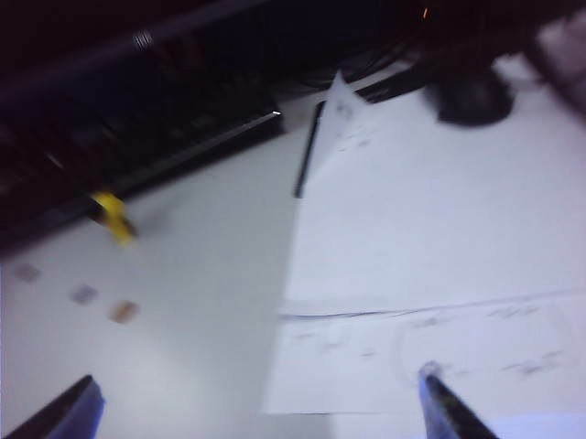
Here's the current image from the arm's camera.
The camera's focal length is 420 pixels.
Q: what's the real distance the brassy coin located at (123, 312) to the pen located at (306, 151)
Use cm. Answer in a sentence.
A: The straight-line distance between the brassy coin located at (123, 312) and the pen located at (306, 151) is 23.6cm.
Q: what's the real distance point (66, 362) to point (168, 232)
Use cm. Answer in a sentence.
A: The straight-line distance between point (66, 362) and point (168, 232) is 14.2cm.
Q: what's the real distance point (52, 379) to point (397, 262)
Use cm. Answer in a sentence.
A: The straight-line distance between point (52, 379) and point (397, 262) is 26.4cm.
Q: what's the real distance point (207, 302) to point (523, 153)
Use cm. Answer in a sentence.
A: The straight-line distance between point (207, 302) and point (523, 153) is 26.9cm.
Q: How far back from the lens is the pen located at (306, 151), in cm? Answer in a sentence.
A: Measured from the camera, the pen located at (306, 151) is 44.5cm away.
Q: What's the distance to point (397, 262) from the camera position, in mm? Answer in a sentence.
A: In camera coordinates, point (397, 262) has a depth of 282mm.
